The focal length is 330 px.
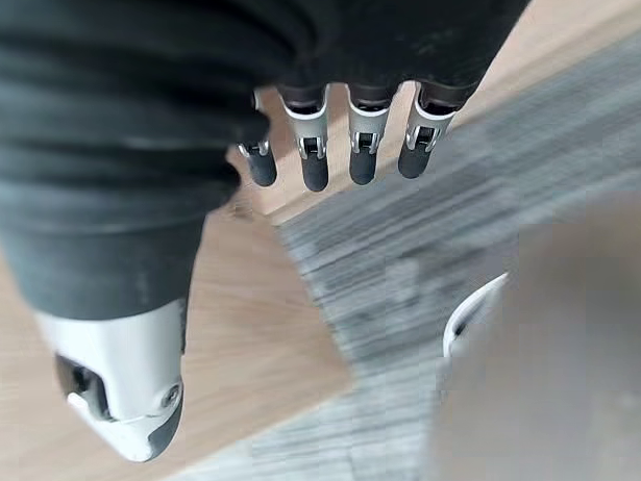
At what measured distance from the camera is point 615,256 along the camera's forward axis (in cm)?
9.4

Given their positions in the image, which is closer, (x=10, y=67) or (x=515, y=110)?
(x=10, y=67)

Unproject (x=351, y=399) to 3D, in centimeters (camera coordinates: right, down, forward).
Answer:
(6.3, 31.8, 64.4)

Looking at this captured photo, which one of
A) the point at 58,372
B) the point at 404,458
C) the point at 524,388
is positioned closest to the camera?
the point at 58,372

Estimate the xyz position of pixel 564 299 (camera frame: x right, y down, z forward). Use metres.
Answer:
(0.070, 0.017, 0.097)

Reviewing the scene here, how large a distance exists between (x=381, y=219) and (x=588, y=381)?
622mm

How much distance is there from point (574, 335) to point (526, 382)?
1.8cm

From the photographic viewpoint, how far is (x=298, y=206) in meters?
0.76

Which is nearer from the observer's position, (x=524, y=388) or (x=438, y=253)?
(x=524, y=388)

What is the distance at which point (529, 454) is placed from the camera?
0.281 feet

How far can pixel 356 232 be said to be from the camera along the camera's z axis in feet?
2.35

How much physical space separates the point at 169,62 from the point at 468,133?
71.7cm

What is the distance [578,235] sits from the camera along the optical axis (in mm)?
105

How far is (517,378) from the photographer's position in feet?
0.32

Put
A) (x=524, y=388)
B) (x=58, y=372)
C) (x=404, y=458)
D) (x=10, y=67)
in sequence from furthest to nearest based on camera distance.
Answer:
(x=404, y=458) > (x=524, y=388) > (x=58, y=372) > (x=10, y=67)

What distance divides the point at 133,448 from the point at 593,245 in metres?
0.14

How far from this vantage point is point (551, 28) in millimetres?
573

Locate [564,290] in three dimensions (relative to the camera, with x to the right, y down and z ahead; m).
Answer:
(0.070, 0.015, 0.098)

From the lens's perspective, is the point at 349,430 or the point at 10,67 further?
the point at 349,430

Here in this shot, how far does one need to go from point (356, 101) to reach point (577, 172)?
60.6 cm

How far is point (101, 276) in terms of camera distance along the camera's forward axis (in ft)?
0.16

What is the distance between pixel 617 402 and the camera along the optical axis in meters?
0.08

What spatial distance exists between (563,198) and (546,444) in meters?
0.61
